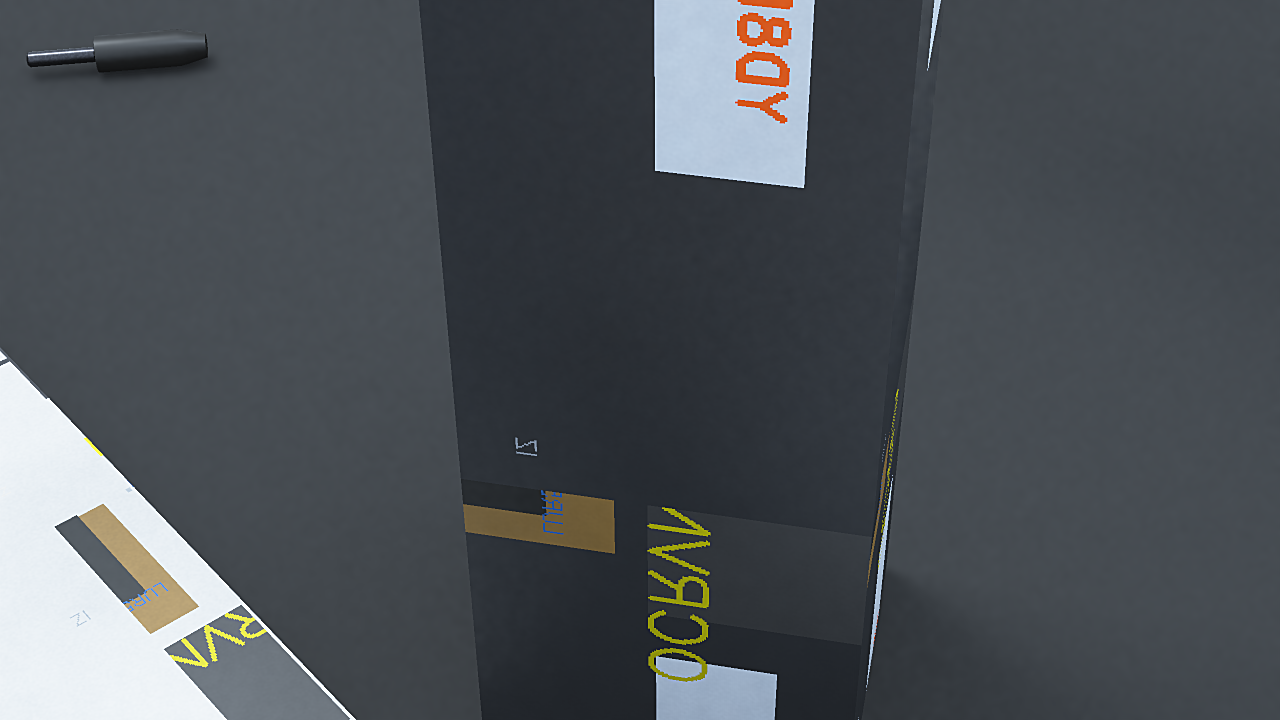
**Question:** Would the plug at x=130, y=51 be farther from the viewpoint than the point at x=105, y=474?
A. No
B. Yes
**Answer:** B

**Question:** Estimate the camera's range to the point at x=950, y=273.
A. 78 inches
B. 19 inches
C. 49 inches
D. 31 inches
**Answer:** B

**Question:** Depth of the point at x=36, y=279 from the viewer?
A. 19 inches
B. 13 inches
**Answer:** A

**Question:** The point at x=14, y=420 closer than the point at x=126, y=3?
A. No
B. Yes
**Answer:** B

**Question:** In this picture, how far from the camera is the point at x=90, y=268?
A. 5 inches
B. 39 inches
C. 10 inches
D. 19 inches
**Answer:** D

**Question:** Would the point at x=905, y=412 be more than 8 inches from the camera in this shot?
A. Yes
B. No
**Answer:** A

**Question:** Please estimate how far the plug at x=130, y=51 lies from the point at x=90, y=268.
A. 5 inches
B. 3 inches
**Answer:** B

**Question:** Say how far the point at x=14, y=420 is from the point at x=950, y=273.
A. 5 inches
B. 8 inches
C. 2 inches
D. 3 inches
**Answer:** B

